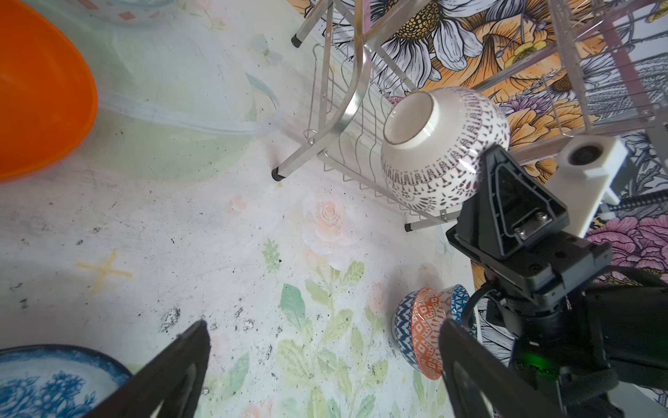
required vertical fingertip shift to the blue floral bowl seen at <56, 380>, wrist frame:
2.6 inches down.
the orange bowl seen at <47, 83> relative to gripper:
7.2 inches left, 3.3 inches up, 4.4 inches forward.
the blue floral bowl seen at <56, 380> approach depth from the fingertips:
0.9 inches.
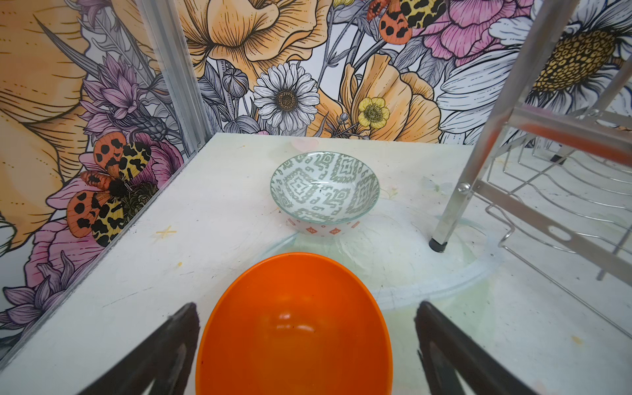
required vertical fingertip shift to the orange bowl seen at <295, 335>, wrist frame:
3.2 inches down.
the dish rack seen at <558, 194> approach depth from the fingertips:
8.3 inches.
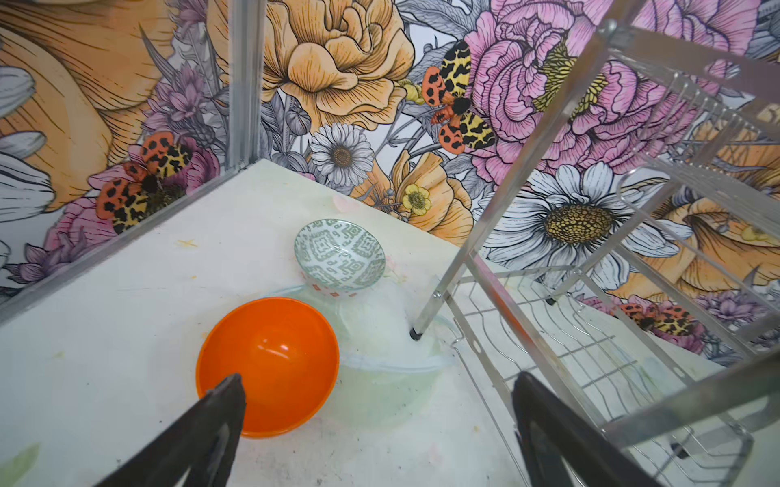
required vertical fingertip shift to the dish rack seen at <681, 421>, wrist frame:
2.6 inches down.
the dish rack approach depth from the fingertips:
1.1 inches.
